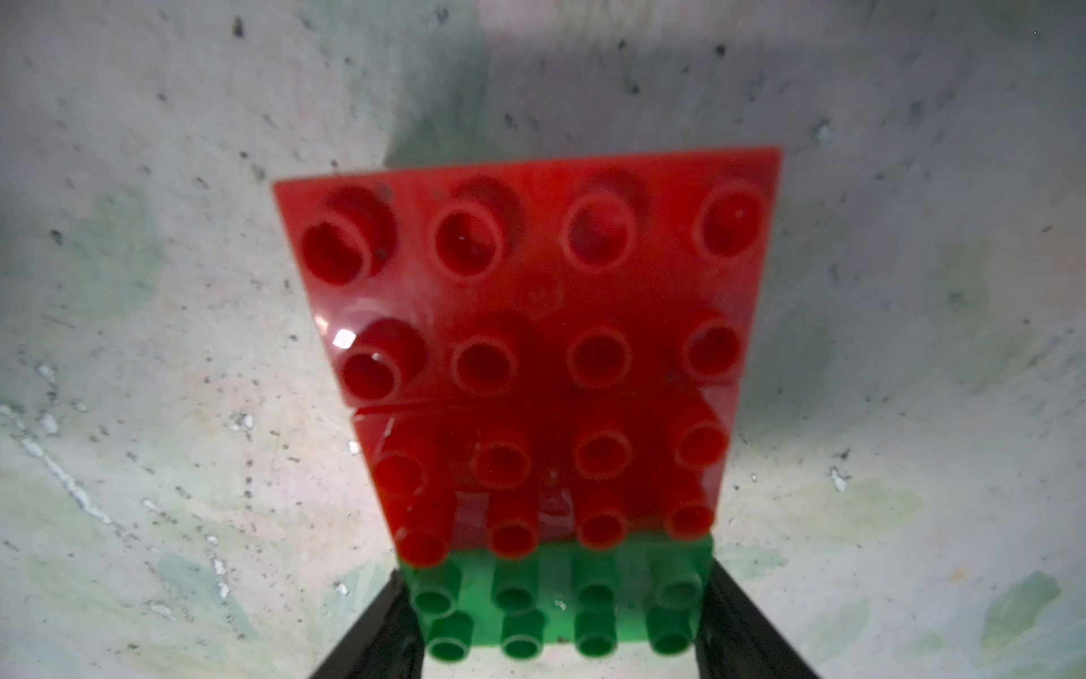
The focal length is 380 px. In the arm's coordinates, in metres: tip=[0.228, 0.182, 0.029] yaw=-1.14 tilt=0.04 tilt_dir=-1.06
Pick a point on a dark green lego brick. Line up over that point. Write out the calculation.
Dark green lego brick: pixel (578, 595)
Spot straight below the gripper: (551, 569)
Offset right in the picture ≈ 0.004 m
Offset up in the picture ≈ 0.016 m, ignoring height (the point only appears below the landing spot because of the viewpoint)
Picture right, in the arm's axes = (cos(yaw), sin(yaw)) = (cos(-1.14), sin(-1.14)) = (0.418, -0.909)
Picture up, in the arm's axes = (-sin(yaw), cos(yaw)) = (0.909, 0.418)
Move = offset right * picture right + offset up * picture up = 0.004 * (0.418, -0.909) + 0.016 * (0.909, 0.418) = (0.016, 0.003) m
Goal = tip + move = (0.228, 0.182) + (0.016, 0.003) = (0.244, 0.185) m
Length of the move = sqrt(0.016^2 + 0.003^2) = 0.016 m
Lined up to begin with (within 0.02 m)? 0.016 < 0.02, so yes
